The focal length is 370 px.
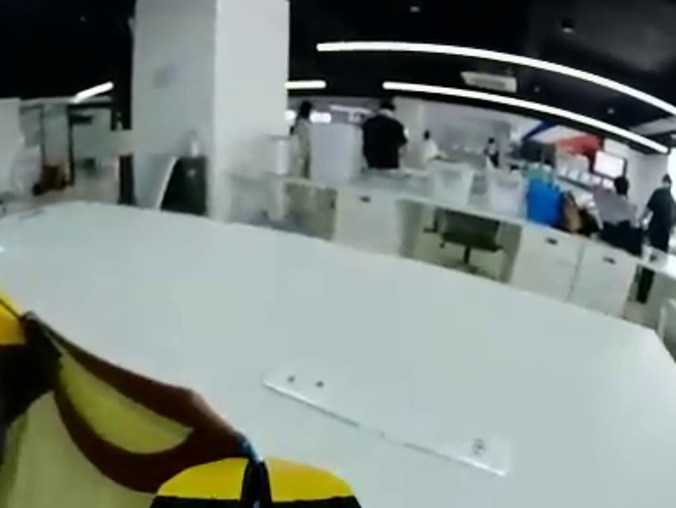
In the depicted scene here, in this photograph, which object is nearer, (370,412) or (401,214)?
(370,412)

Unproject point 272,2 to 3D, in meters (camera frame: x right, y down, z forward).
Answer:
(-0.469, -2.437, 2.955)

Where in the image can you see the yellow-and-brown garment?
(44, 480)

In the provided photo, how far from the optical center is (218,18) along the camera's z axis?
241.6 centimetres

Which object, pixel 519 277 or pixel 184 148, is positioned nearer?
pixel 519 277

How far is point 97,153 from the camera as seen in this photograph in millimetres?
6509

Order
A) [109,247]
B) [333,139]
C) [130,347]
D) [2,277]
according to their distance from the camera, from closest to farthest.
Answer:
1. [130,347]
2. [2,277]
3. [109,247]
4. [333,139]

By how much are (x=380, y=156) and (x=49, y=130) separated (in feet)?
20.919

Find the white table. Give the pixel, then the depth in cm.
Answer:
[491,384], 45.0 cm

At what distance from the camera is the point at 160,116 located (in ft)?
9.226

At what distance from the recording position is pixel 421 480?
0.953ft

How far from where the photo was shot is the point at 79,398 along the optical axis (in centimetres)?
14.6

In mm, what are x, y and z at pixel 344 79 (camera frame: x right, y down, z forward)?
(274, -3556, 7054)

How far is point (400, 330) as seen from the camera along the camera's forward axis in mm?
572

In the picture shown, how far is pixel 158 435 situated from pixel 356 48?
5664 mm

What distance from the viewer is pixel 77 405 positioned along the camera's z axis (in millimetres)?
146

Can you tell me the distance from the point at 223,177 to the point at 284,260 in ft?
7.230

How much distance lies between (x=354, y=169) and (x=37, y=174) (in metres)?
6.651

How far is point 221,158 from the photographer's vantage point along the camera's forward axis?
2752 millimetres
